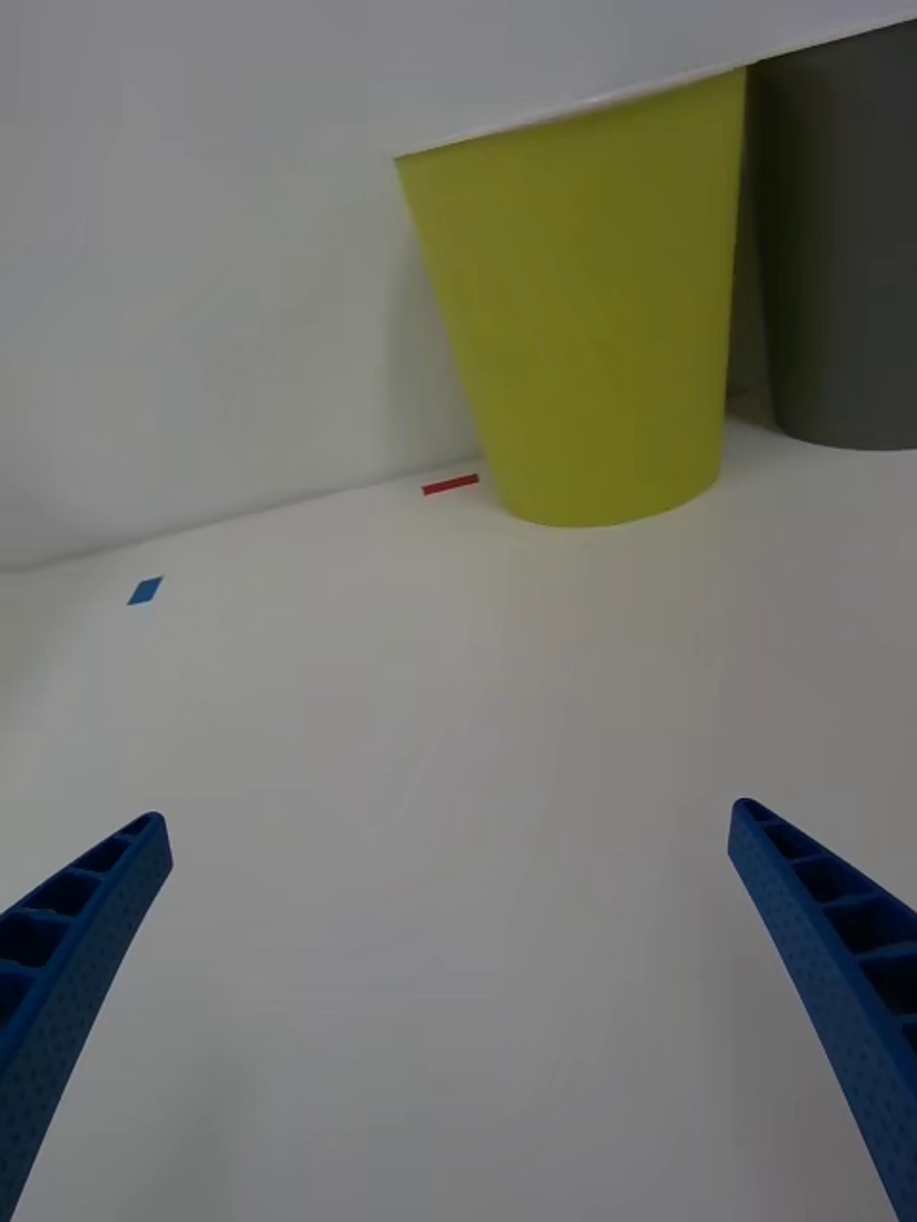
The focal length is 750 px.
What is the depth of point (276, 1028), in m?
0.24
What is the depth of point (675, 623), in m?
0.38
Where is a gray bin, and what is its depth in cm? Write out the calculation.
Pixel: (831, 155)
Edges: (832, 44), (832, 445)
Size in pixels = 445 − 44 = 401 px
Physical size ≈ 22.2 cm
Depth = focal length × physical size ÷ size in pixels = 750 × 22.2 ÷ 401 = 41.5 cm
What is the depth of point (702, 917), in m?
0.24
